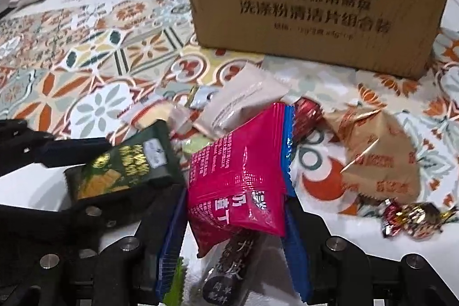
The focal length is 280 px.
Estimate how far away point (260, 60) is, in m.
0.26
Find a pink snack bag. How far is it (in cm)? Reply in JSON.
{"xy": [238, 183], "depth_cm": 10.2}
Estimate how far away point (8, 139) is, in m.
0.13
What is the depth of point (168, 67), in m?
0.27
